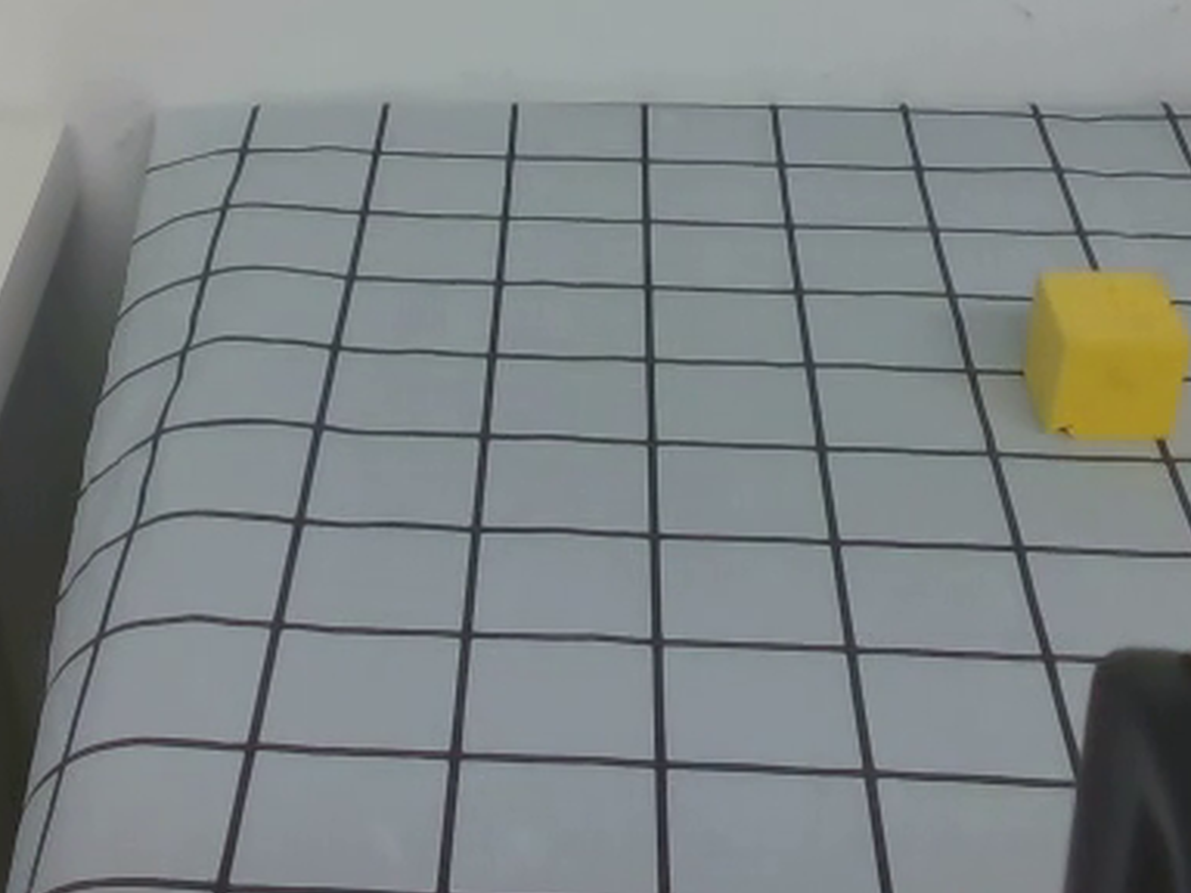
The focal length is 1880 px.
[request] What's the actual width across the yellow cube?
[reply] 43mm
